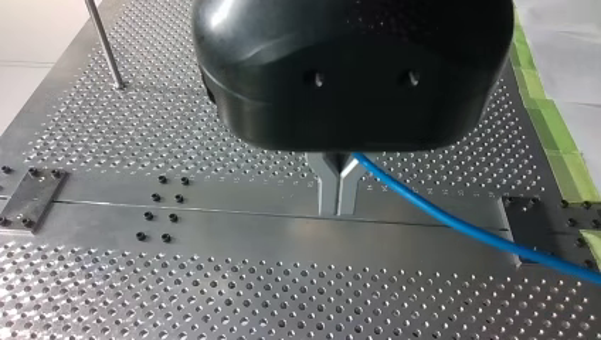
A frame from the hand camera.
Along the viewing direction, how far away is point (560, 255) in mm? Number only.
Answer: 513
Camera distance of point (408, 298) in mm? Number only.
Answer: 474
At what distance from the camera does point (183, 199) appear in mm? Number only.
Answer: 556
